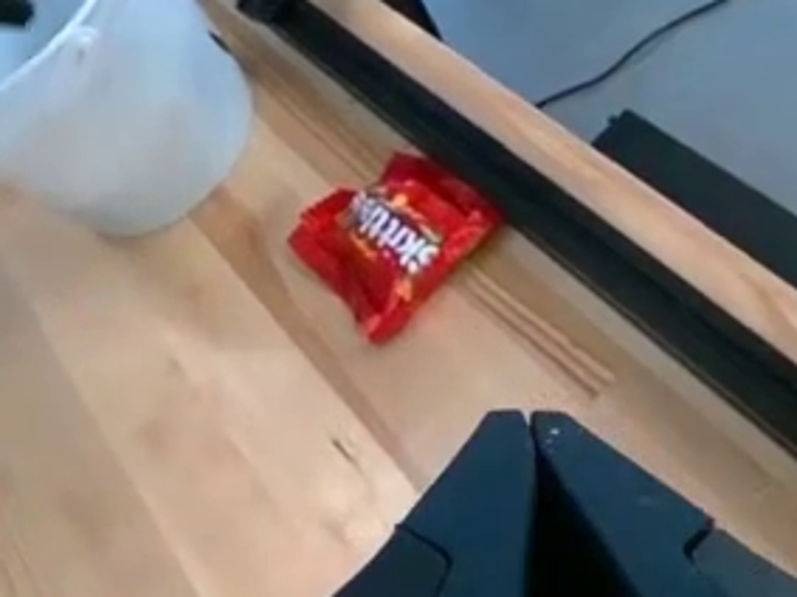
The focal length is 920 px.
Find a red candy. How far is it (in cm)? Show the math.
Pixel: (387, 237)
Edges: (333, 289), (444, 172)
Span in pixels = √((444 - 333)² + (289 - 172)²) = 161 px
Actual span ≈ 6.6 cm
Distance from the camera = focal length · actual span / span in pixels = 920 · 6.6 / 161 = 37.7 cm
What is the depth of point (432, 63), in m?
0.411
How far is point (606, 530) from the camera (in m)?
0.074
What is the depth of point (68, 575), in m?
0.367
